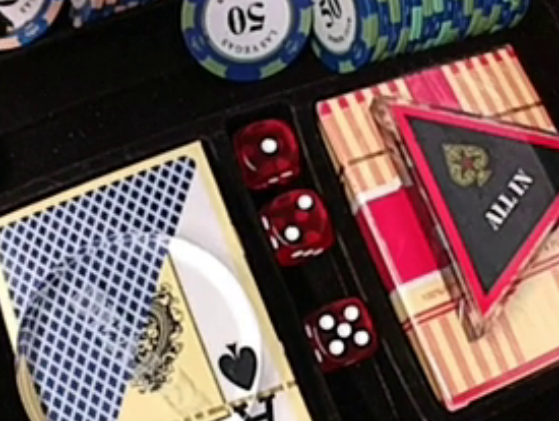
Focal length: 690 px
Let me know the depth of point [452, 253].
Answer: 6.6 inches
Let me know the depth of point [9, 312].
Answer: 6.6 inches
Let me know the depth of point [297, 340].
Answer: 6.9 inches
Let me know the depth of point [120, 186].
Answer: 7.1 inches
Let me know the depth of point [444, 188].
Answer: 6.8 inches
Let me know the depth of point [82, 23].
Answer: 8.0 inches
